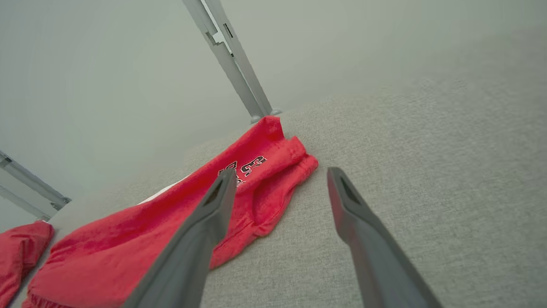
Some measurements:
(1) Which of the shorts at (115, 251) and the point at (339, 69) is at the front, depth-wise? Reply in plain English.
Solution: That would be the shorts at (115, 251).
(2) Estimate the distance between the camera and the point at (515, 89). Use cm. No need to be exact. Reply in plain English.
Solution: 22 cm.
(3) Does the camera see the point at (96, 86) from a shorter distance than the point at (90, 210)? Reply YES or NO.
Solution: NO
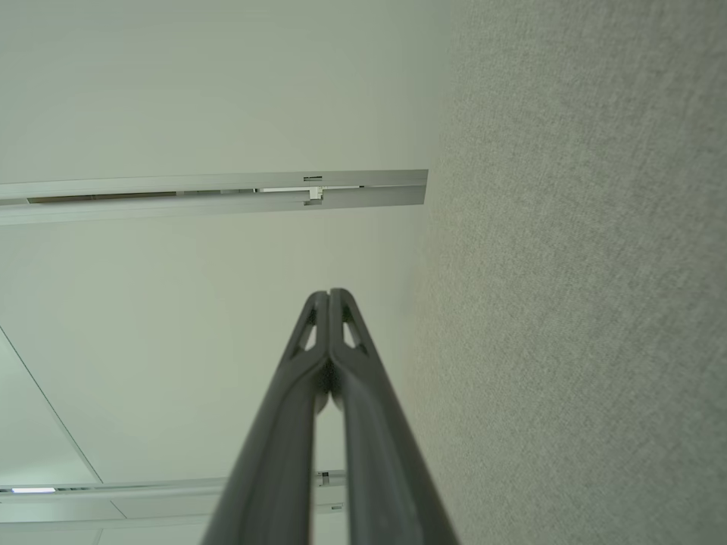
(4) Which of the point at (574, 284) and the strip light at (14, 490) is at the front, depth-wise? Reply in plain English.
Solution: That would be the point at (574, 284).
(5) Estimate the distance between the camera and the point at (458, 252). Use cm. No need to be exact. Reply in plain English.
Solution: 31 cm.
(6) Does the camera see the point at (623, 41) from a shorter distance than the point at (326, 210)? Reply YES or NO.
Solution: YES
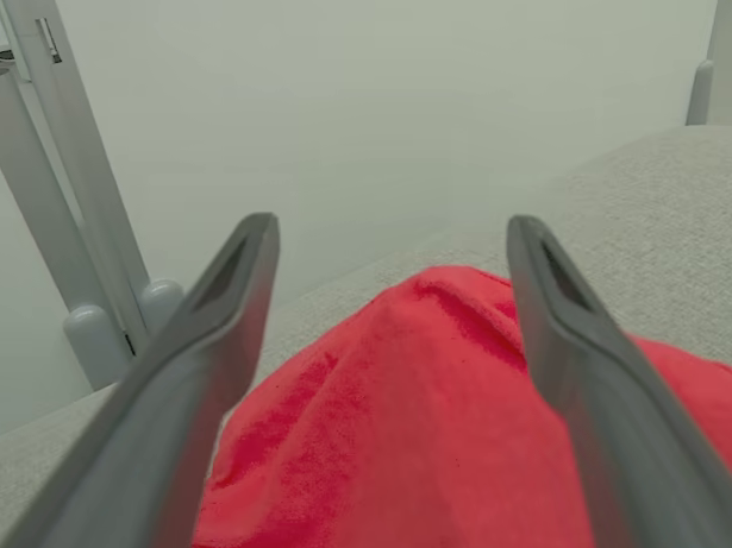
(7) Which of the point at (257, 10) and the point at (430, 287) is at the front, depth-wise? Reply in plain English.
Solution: That would be the point at (430, 287).
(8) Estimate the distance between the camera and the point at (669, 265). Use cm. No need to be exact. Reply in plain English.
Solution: 33 cm.
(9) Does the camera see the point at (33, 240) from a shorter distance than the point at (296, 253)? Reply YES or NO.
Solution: YES
